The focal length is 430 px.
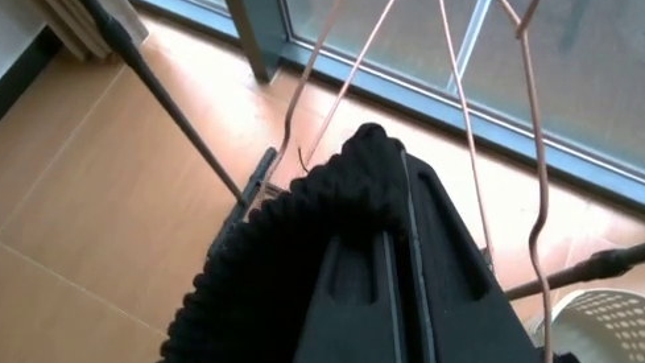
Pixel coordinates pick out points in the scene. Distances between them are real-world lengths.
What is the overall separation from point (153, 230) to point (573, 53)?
1273 millimetres

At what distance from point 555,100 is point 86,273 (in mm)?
1463

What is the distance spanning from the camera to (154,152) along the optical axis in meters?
1.47

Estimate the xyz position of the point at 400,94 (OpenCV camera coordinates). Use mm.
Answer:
(256, -282, 1379)

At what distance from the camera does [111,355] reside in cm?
126.4

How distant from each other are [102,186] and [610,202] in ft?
5.30

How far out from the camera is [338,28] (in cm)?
134.8

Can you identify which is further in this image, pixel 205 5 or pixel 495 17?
pixel 205 5

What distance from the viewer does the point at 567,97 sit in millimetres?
1095

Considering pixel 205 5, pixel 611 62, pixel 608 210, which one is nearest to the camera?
pixel 611 62

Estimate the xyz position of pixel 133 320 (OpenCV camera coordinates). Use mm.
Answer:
(-547, 406, 1293)

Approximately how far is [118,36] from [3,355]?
1.14m

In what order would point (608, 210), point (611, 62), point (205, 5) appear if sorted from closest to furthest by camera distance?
point (611, 62), point (608, 210), point (205, 5)

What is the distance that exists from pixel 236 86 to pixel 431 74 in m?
0.67

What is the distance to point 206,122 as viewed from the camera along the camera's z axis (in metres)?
1.49

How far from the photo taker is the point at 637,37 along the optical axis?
0.85 metres

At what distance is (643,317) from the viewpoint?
938 millimetres

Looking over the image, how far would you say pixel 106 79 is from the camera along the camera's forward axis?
1.58 metres

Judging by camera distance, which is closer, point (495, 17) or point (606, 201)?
point (495, 17)

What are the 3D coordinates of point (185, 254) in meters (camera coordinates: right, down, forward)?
(-0.414, 0.222, 1.345)

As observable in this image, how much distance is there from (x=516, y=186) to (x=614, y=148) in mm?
293

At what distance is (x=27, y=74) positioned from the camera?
156.3 centimetres

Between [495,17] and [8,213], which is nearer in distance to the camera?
[495,17]
